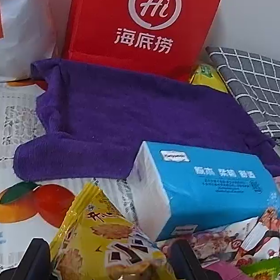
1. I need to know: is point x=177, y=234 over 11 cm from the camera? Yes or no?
Yes
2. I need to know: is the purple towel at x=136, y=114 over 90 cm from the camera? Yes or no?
No
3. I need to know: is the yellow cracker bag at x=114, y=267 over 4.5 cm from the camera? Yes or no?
Yes
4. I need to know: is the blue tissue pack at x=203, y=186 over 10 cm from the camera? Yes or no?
Yes
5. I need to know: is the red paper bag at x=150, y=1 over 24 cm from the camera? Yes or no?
Yes
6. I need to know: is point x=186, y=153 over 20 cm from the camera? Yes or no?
Yes
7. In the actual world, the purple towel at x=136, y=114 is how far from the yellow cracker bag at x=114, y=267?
About 33.3 cm.
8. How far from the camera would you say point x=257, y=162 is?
30.5 cm, roughly.
